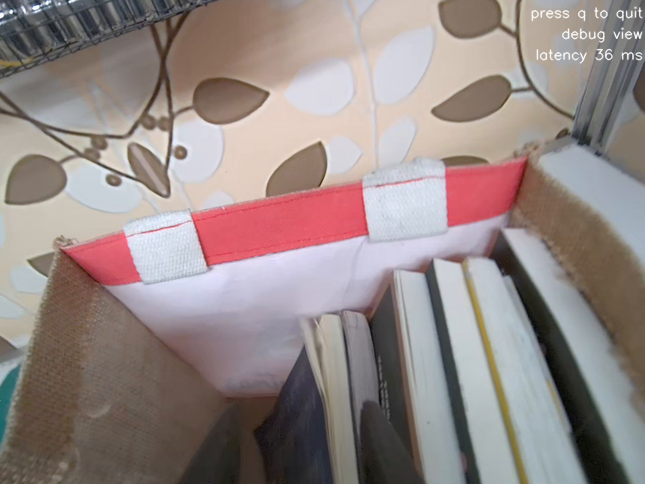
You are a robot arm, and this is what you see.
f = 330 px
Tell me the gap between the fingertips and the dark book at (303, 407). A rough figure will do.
~12 cm
